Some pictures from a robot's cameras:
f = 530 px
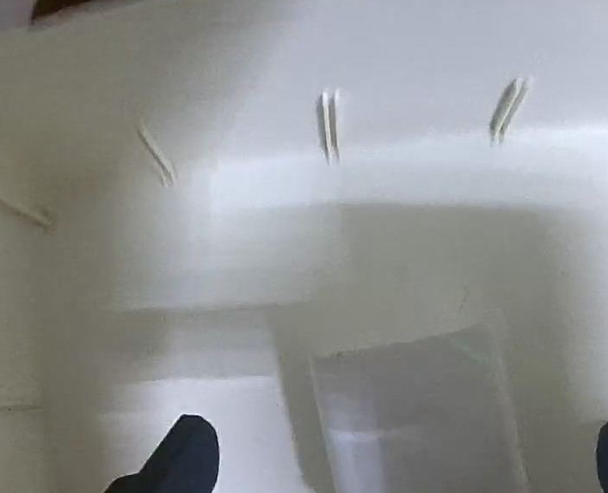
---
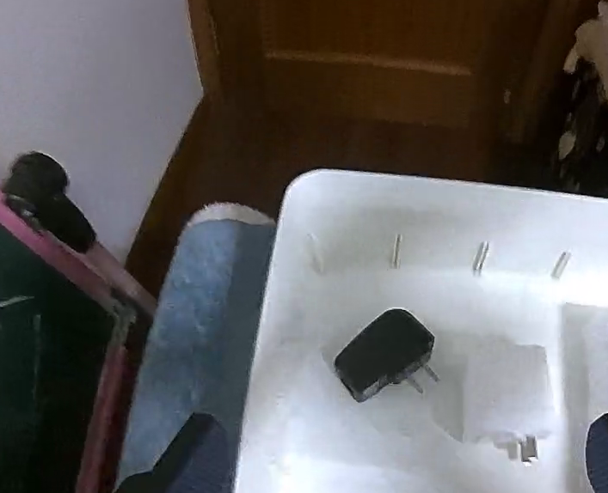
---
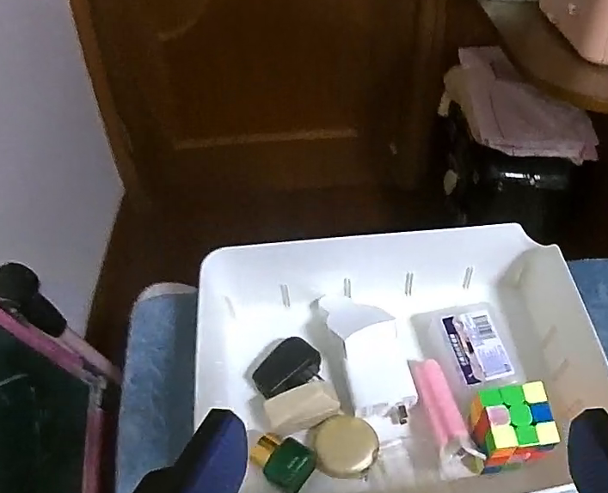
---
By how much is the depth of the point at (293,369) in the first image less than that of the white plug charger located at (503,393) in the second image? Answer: 0.114 metres
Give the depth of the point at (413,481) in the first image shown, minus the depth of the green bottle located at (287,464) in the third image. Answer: -0.243 metres
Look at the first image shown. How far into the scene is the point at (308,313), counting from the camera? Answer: 0.168 metres
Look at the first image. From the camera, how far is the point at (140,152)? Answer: 0.175 metres
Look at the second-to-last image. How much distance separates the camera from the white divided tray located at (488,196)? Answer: 0.296 metres
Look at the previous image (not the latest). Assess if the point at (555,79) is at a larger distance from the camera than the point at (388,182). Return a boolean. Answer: true
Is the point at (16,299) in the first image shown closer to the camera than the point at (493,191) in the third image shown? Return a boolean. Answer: true
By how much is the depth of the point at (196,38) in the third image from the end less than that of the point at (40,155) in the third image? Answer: 0.891 metres
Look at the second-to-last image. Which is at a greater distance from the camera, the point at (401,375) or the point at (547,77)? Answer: the point at (547,77)
